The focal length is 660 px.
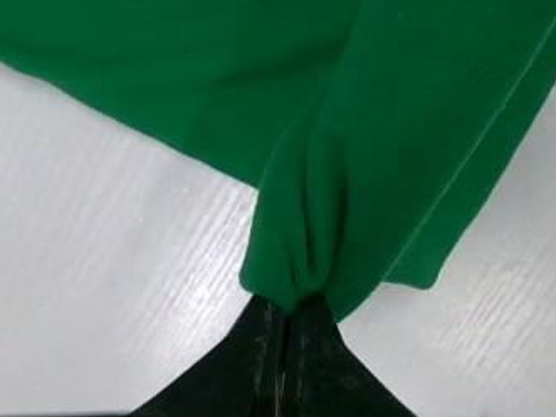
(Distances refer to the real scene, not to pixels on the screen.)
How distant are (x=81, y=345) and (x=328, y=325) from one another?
202 millimetres

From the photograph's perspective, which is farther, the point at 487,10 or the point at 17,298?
the point at 17,298

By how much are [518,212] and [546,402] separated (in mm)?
84

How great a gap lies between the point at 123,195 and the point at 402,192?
5.93 inches

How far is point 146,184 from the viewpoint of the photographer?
0.273 meters

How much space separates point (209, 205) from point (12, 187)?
0.083 metres

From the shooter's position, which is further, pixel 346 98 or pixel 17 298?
pixel 17 298

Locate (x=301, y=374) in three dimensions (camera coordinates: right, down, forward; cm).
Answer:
(0.3, 2.3, 9.1)

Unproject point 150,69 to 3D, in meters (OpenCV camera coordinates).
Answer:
(-0.049, -0.053, 0.258)

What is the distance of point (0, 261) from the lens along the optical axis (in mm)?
286

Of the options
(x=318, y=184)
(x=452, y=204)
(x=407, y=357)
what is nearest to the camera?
(x=318, y=184)

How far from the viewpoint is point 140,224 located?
27.6 cm

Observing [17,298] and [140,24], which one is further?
[17,298]

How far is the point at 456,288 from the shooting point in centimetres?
26.5

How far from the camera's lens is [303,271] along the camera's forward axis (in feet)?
0.455

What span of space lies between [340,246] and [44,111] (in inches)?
6.70

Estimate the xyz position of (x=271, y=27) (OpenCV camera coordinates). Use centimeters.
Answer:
(-0.2, -6.8, 25.1)

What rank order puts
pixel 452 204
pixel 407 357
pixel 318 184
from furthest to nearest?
pixel 407 357, pixel 452 204, pixel 318 184

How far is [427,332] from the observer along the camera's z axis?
270 mm

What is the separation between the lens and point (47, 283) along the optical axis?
0.935ft

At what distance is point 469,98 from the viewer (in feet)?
0.531

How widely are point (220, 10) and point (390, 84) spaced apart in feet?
0.371

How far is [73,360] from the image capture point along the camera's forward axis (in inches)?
11.40
